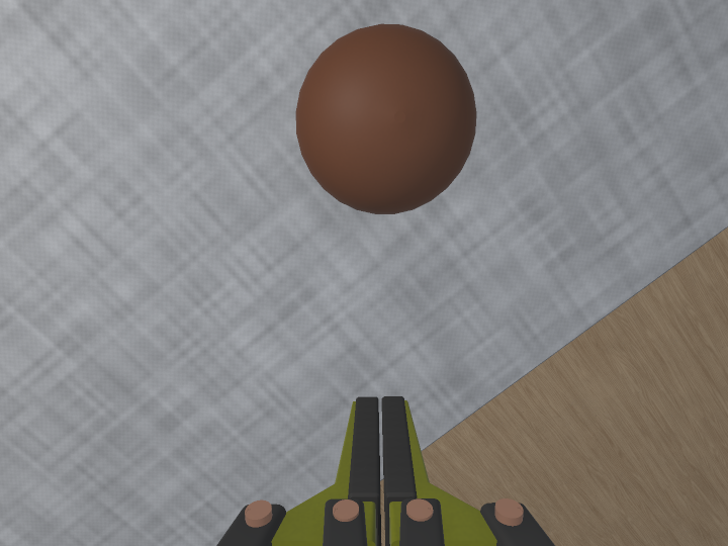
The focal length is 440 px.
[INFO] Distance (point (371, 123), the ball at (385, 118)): 0.2 inches
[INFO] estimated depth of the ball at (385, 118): 5.3 inches
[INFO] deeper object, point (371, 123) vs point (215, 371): point (215, 371)
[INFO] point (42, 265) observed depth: 7.9 inches
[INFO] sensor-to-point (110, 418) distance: 8.7 inches
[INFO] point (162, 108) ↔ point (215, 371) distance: 4.9 inches
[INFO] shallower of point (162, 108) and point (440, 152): point (440, 152)
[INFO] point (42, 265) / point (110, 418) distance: 3.2 inches
